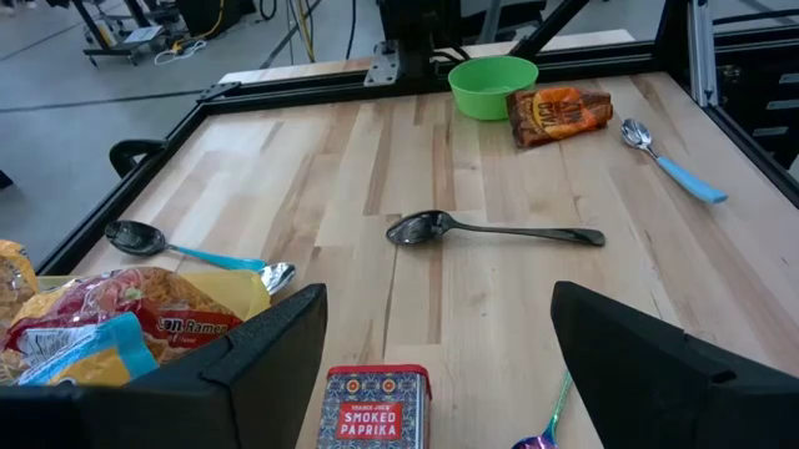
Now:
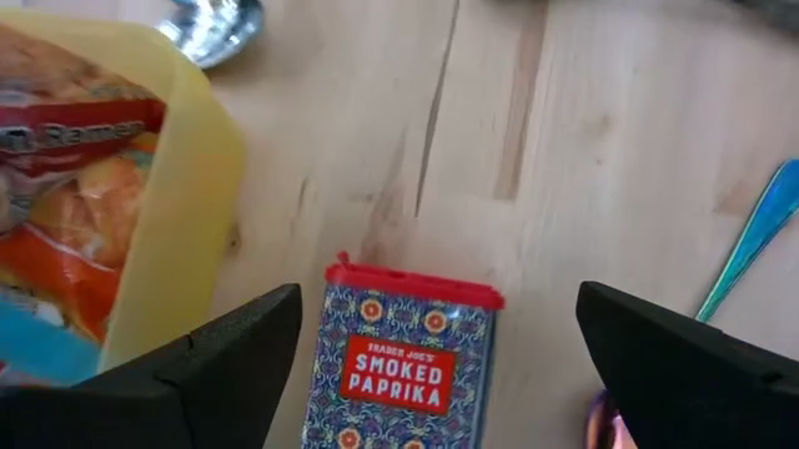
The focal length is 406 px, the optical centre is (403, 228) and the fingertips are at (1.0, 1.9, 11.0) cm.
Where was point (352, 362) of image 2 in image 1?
[343, 418]
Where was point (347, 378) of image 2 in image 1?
[340, 427]
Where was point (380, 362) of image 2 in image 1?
[359, 415]
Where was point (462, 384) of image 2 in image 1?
[407, 418]
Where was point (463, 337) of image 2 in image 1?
[405, 391]
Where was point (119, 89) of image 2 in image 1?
[220, 308]
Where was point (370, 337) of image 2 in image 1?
[352, 402]
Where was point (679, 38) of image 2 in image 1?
[512, 254]
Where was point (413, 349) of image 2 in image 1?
[378, 404]
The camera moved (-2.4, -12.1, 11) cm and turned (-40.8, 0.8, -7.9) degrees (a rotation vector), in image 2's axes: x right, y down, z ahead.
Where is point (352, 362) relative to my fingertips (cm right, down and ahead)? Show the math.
Match in image 1: (343, 418)
Lens distortion: small
Corrected for the turn = (343, 418) rotated by (40.8, -0.8, 7.9) degrees = (336, 105)
Shift in y = 105 − 362 = -257 px
Pixels from centre = 105 − 228 = -123 px
Depth = (focal length × move down − pixels from centre × move ahead) ÷ shift = (406 × (-12.1) − (-123) × 11) ÷ (-257) = (-4912.6 − (-1353)) ÷ (-257) = -3559.6 ÷ (-257) = 13.9 cm
Right of the camera = (x − centre x) × depth ÷ focal length = (352 − 403) × 13.9 ÷ 406 = -1.7 cm
Down from the camera = (y − centre y) × depth ÷ focal length = (362 − 228) × 13.9 ÷ 406 = 4.6 cm
Offset = (right, down, depth) − fingertips = (-1.7, 4.6, 13.9) − (1.0, 1.9, 11.0) = (-2.7, 2.7, 2.9) cm
Would closing now pinch that exact spot? no
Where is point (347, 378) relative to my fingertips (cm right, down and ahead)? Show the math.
Match in image 1: (340, 427)
Lens distortion: small
Corrected for the turn = (340, 427) rotated by (40.8, -0.8, 7.9) degrees = (333, 112)
Shift in y = 112 − 378 = -266 px
Pixels from centre = 112 − 228 = -116 px
Depth = (focal length × move down − pixels from centre × move ahead) ÷ shift = (406 × (-12.1) − (-116) × 11) ÷ (-266) = (-4912.6 − (-1276)) ÷ (-266) = -3636.6 ÷ (-266) = 13.7 cm
Right of the camera = (x − centre x) × depth ÷ focal length = (347 − 403) × 13.7 ÷ 406 = -1.9 cm
Down from the camera = (y − centre y) × depth ÷ focal length = (378 − 228) × 13.7 ÷ 406 = 5.1 cm
Offset = (right, down, depth) − fingertips = (-1.9, 5.1, 13.7) − (1.0, 1.9, 11.0) = (-2.9, 3.2, 2.7) cm
Would closing now pinch that exact spot? no
